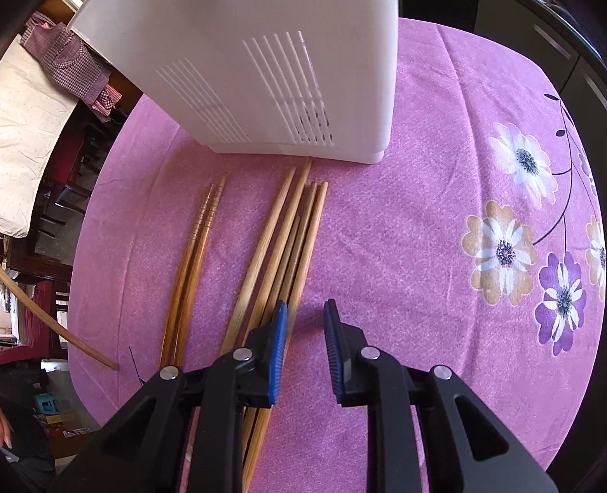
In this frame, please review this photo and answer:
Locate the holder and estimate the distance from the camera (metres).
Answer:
[257,73], 0.080 metres

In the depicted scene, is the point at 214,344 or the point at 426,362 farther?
the point at 214,344

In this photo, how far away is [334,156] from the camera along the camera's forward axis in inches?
5.46

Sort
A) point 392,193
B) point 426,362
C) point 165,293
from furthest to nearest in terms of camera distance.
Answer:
point 165,293 > point 392,193 > point 426,362

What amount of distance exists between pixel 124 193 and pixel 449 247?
0.293 metres

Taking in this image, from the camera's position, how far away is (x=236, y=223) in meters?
0.154

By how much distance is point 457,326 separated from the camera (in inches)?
4.25

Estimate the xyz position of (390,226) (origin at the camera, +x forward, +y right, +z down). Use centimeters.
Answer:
(13.0, 4.9, -1.2)

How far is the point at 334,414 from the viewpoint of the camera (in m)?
0.112

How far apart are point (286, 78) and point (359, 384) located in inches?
4.63

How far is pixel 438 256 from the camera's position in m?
0.119

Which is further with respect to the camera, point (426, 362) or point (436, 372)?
point (426, 362)

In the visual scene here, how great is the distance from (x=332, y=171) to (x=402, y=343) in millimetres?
110

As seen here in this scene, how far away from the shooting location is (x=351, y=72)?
0.231 ft

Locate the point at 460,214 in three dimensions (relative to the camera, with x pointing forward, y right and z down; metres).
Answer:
(0.120, 0.094, -0.020)

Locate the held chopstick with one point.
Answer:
(51, 324)

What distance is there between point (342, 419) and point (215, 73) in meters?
0.190

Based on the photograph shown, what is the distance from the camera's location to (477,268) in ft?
0.366

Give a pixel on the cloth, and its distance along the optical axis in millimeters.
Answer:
(477, 189), 120 millimeters

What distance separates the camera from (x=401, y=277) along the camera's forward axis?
4.80 inches
